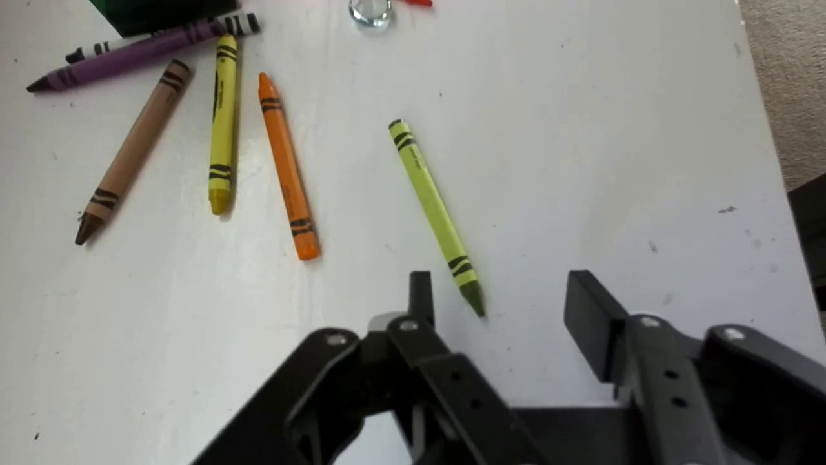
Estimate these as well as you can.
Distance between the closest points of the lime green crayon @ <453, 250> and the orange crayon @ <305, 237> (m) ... 0.04 m
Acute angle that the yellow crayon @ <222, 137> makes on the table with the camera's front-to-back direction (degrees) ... 3°
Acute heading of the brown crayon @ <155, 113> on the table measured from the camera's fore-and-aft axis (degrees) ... 21°
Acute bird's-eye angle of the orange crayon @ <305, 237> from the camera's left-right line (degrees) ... 73°
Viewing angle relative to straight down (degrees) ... 18°
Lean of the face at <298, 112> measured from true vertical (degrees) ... 90°
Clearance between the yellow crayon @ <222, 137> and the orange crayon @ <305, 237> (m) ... 0.01 m
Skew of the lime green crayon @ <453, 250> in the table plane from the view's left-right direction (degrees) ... 68°
